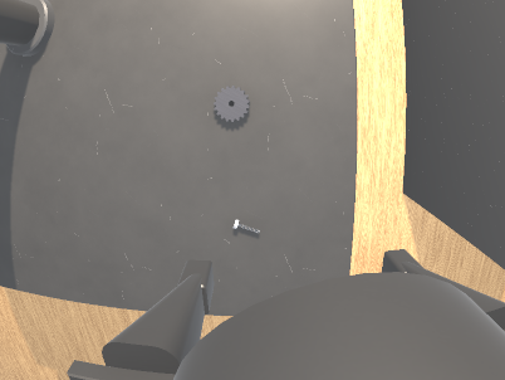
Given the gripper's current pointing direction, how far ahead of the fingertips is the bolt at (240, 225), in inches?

10.8 in.

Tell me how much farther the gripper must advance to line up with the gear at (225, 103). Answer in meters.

0.269 m.

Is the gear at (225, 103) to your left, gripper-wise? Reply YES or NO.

YES.

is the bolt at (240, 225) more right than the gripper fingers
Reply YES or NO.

NO.

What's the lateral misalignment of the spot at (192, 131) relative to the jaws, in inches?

Left 3.6 in.

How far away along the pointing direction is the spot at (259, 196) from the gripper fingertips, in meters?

0.279 m.

